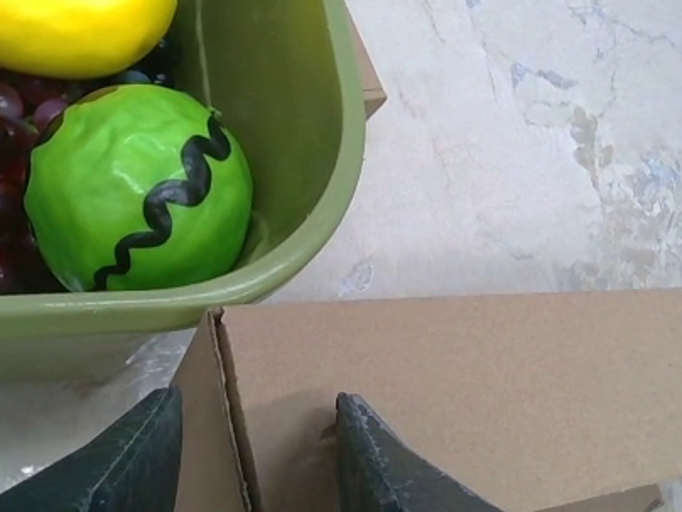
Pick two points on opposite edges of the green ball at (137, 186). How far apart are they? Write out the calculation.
Physical size ≈ 7.7 cm
Opposite edges: (27, 190), (251, 183)
Size in the image = √((251 - 27)² + (190 - 183)²) = 224 px
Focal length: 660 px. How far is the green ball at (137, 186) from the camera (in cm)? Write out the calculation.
Distance = focal length · physical size / size in the image = 660 · 7.7 / 224 = 22.7 cm
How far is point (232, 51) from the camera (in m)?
0.272
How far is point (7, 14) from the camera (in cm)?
23.9
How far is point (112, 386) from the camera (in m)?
0.317
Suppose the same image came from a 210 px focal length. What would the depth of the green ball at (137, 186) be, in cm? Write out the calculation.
Distance = focal length · physical size / size in the image = 210 · 7.7 / 224 = 7.2 cm
